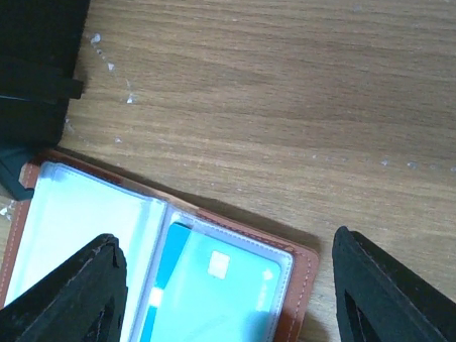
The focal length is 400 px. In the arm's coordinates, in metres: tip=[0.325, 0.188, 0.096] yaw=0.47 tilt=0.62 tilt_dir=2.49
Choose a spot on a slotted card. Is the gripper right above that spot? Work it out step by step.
Slotted card: pixel (216, 289)
Where the gripper would land: (286, 210)
Offset right in the image: about -0.030 m
Offset up in the image: about -0.034 m
Image right, in the arm's axes = (cos(yaw), sin(yaw)) = (cos(0.47), sin(0.47)) = (0.892, 0.453)
Image up, in the arm's axes = (-sin(yaw), cos(yaw)) = (-0.453, 0.892)
Move = offset right * image right + offset up * image up = -0.030 * (0.892, 0.453) + (-0.034) * (-0.453, 0.892) = (-0.011, -0.044) m
Target = tip + move = (0.325, 0.188) + (-0.011, -0.044) = (0.314, 0.144) m
Distance to move = sqrt((-0.011)^2 + (-0.044)^2) = 0.045 m
Lined up (within 0.02 m)? 0.045 >= 0.02, so no
